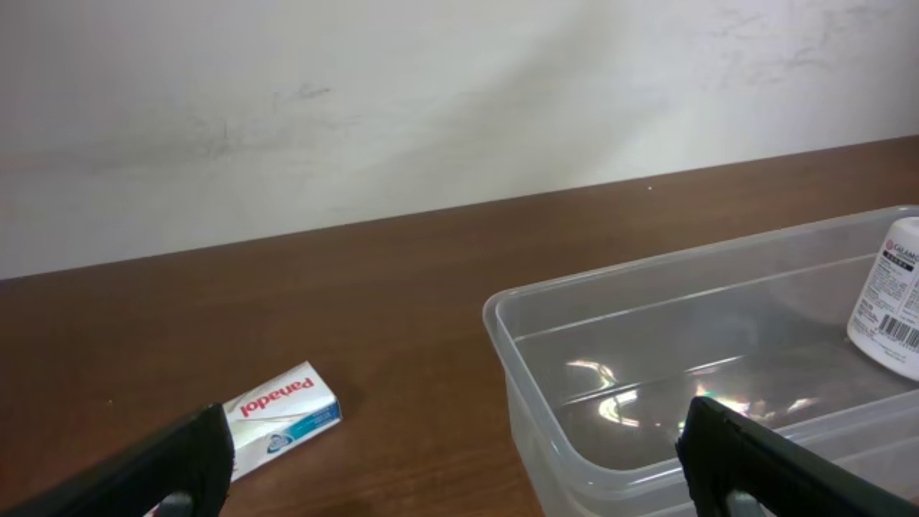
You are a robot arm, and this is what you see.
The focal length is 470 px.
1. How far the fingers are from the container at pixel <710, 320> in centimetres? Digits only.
27
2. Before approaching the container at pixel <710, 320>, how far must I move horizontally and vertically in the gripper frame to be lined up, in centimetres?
right by 17 and down by 10
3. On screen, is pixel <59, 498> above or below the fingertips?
below
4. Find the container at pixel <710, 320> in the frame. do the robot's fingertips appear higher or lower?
lower
